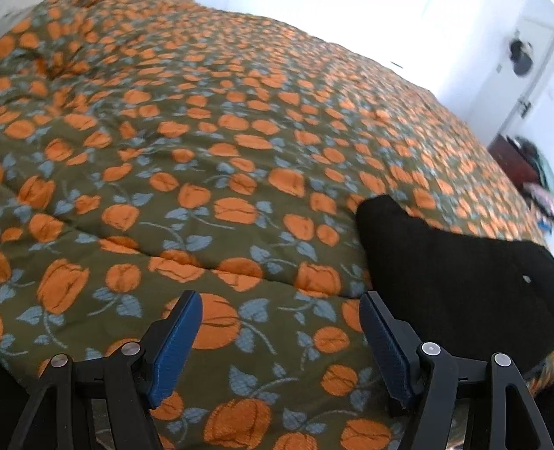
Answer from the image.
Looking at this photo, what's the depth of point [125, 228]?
Around 218 millimeters
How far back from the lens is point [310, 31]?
Around 1787 millimeters
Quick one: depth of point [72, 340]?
Around 135 millimeters
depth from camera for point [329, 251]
Around 271 millimeters
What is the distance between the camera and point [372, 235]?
Around 279 millimeters
